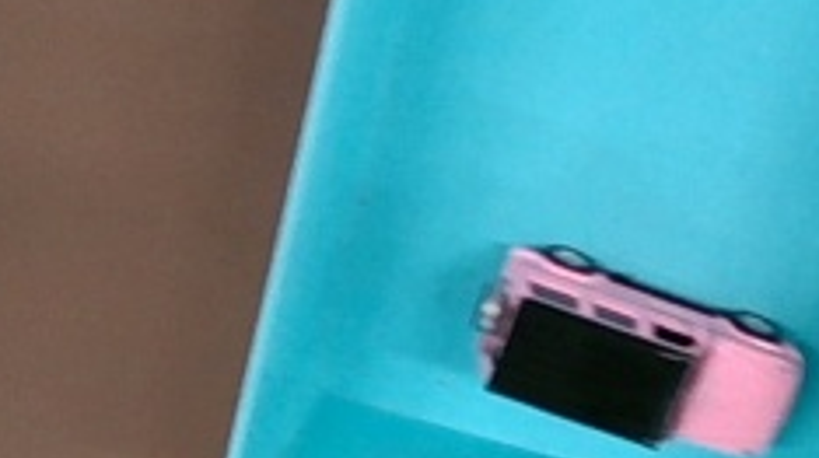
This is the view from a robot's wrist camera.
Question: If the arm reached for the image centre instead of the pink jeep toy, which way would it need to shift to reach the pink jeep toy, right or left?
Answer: Right.

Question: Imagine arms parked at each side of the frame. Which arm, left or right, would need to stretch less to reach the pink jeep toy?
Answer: Right.

